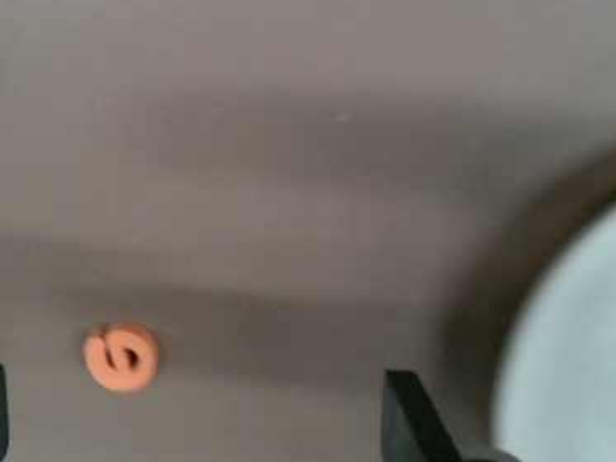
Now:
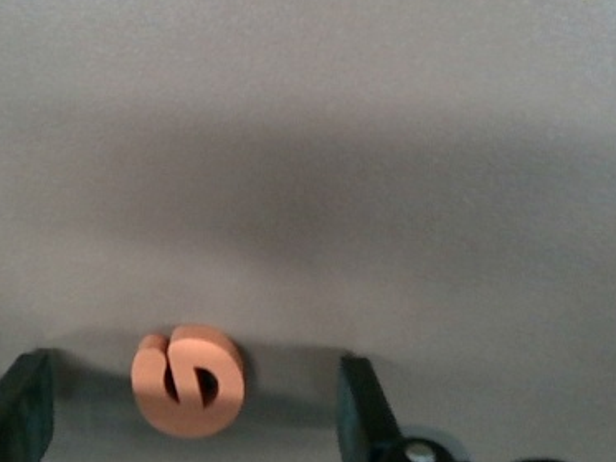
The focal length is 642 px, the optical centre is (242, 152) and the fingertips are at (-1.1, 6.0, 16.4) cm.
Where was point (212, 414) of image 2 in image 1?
[137, 376]
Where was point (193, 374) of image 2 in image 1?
[123, 352]
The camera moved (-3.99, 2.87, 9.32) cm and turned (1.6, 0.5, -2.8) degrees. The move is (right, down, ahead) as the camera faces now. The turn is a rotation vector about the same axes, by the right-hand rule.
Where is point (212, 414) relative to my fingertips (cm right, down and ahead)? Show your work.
Same point in image 1: (137, 376)
Lens distortion: small
Corrected for the turn = (137, 376) rotated by (-1.6, -0.5, 2.8) degrees = (119, 391)
Shift in x = 119 - 212 = -93 px
Pixels from centre = 119 - 242 = -123 px
Depth = (focal length * move right - pixels from centre * move ahead) / shift = (642 * (-3.99) - (-123) * 9.32) / (-93) = (-2561.58 - (-1146.36)) / (-93) = -1415.22 / (-93) = 15.2 cm
Right of the camera = (x - centre x) * depth / focal length = (212 - 242) * 15.2 / 642 = -0.7 cm
Down from the camera = (y - centre y) * depth / focal length = (414 - 152) * 15.2 / 642 = 6.2 cm
Offset = (right, down, depth) - fingertips = (-0.7, 6.2, 15.2) - (-1.1, 6.0, 16.4) = (0.4, 0.2, -1.2) cm
Would closing now pinch that exact spot? yes
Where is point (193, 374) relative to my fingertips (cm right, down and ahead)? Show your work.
Same point in image 1: (123, 352)
Lens distortion: small
Corrected for the turn = (123, 352) rotated by (-1.6, -0.5, 2.8) degrees = (106, 366)
Shift in x = 106 - 193 = -87 px
Pixels from centre = 106 - 242 = -136 px
Depth = (focal length * move right - pixels from centre * move ahead) / shift = (642 * (-3.99) - (-136) * 9.32) / (-87) = (-2561.58 - (-1267.52)) / (-87) = -1294.06 / (-87) = 14.9 cm
Right of the camera = (x - centre x) * depth / focal length = (193 - 242) * 14.9 / 642 = -1.1 cm
Down from the camera = (y - centre y) * depth / focal length = (374 - 152) * 14.9 / 642 = 5.2 cm
Offset = (right, down, depth) - fingertips = (-1.1, 5.2, 14.9) - (-1.1, 6.0, 16.4) = (0.0, -0.8, -1.5) cm
Would closing now pinch that exact spot? yes
